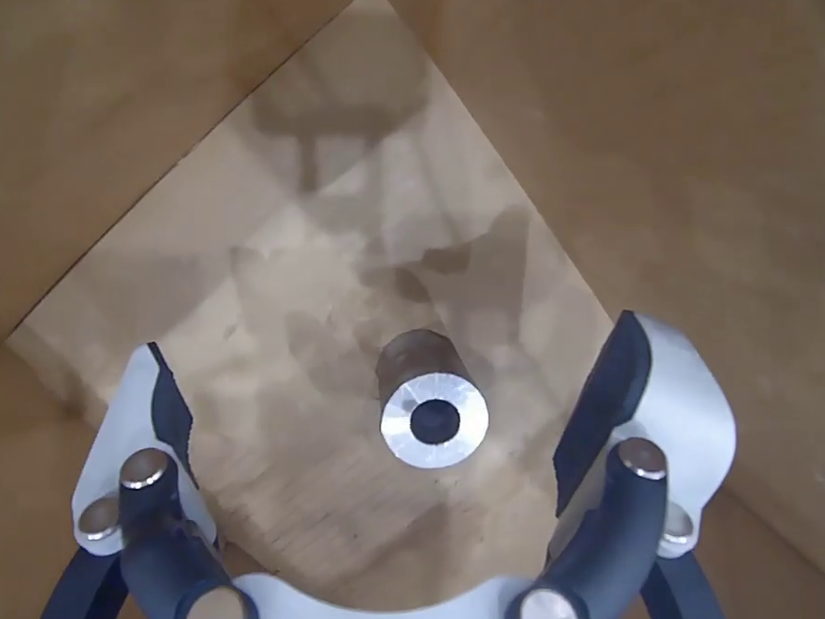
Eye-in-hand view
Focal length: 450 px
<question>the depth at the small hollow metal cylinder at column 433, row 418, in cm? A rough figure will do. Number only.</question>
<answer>17</answer>
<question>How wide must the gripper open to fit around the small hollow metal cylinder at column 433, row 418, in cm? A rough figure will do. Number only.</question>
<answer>4</answer>
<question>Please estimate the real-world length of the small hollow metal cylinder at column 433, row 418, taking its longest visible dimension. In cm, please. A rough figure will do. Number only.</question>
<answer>6</answer>
